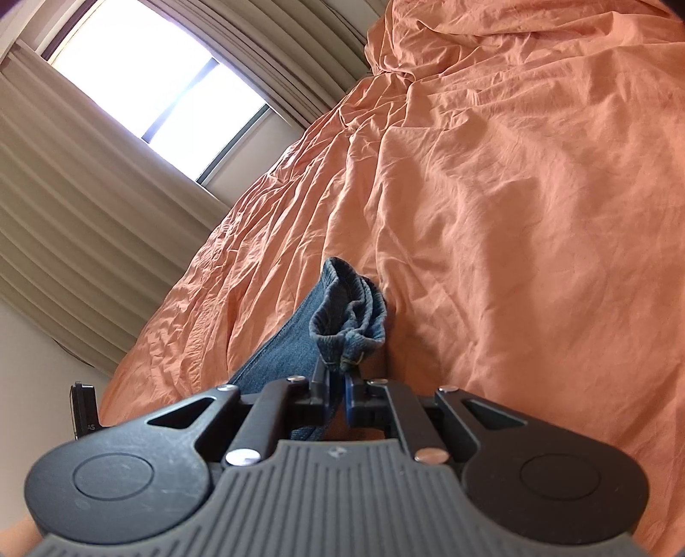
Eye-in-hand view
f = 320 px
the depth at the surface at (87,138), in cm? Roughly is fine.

approx. 115 centimetres

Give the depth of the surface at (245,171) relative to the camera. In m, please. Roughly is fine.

approx. 1.65 metres

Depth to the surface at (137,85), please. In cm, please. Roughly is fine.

approx. 131 centimetres

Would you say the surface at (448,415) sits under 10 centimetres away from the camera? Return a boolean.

true

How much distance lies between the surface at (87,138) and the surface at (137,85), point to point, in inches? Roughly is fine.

approx. 18 inches

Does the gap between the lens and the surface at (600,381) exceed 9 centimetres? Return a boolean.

true

